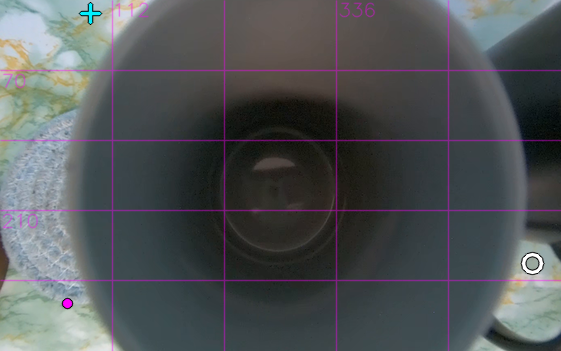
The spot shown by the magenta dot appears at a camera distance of 15.4cm.
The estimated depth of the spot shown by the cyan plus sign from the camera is 16.7cm.
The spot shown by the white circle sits 17.7cm from the camera.
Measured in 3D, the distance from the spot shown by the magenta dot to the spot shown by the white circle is 28.2cm.
